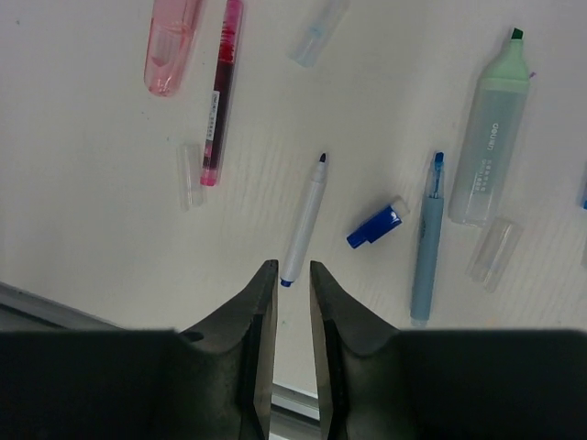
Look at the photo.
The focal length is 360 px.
Operator: Would a right-to-left scan of this photo reach the white pen located at (306, 220) before the pale blue pen located at (433, 203)?
Robot: no
Operator: Measured horizontally, which is nearer the left border of the photo: the pale blue pen located at (433, 203) or the red pen located at (233, 16)?
Robot: the red pen
Operator: For a viewer looking at a mirror reflection of this photo, which item sits on the right-hand side, the small blue cap located at (386, 220) or the red pen located at (233, 16)?
Robot: the red pen
Operator: If y counts upward from the bottom of the image, does min(y of the red pen located at (233, 16), y of the pale blue pen located at (433, 203)) equal the y of the red pen located at (233, 16)?
Robot: no
